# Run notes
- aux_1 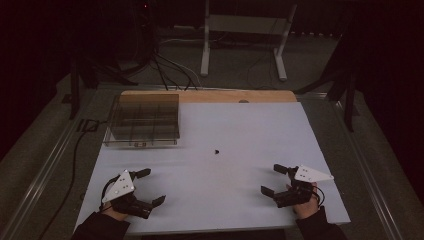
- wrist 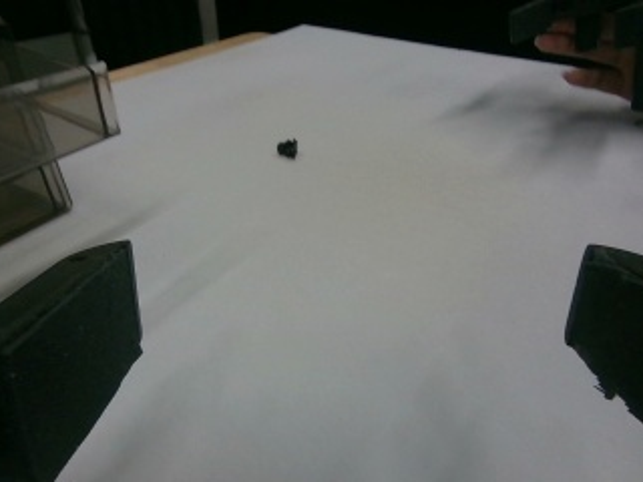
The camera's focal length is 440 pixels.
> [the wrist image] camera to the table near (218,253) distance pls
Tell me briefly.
Its depth is about 22.7 centimeters.
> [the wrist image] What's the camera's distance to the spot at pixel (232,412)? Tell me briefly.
The depth is 15.3 centimeters.
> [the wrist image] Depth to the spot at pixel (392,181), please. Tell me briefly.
The spot at pixel (392,181) sits about 29.7 centimeters away.
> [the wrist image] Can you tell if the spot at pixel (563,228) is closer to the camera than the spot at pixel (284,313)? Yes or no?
no
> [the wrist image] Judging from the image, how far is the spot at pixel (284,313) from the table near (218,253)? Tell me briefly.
About 5.7 centimeters, straight-line.
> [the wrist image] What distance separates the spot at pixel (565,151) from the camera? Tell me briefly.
The spot at pixel (565,151) sits about 34.6 centimeters away.
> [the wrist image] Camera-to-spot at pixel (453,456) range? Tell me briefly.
14.4 centimeters or so.
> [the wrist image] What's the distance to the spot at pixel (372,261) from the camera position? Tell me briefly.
The depth is 22.6 centimeters.
